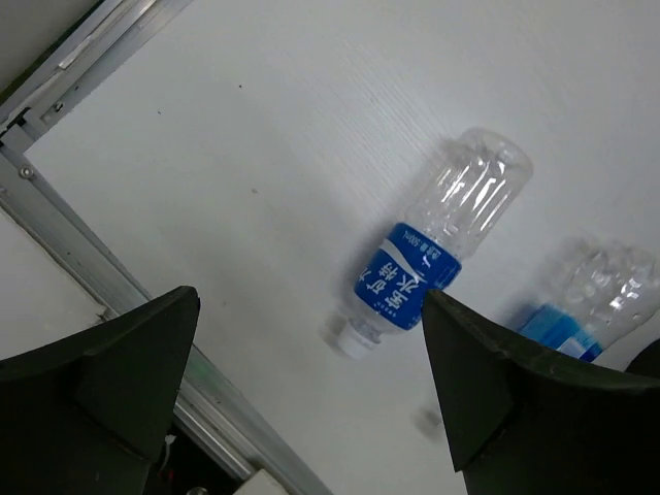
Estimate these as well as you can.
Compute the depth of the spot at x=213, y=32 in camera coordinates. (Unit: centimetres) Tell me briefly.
Looking through the camera, the spot at x=213, y=32 is about 34.2 cm away.
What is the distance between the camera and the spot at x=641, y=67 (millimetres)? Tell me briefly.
The spot at x=641, y=67 is at a depth of 352 mm.
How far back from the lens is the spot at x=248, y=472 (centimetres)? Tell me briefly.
From the lens, the spot at x=248, y=472 is about 38.6 cm away.
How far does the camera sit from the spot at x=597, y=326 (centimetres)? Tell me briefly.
From where the picture was taken, the spot at x=597, y=326 is about 32.2 cm away.
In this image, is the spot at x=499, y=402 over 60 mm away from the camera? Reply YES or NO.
YES
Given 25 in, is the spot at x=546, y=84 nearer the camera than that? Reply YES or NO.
YES
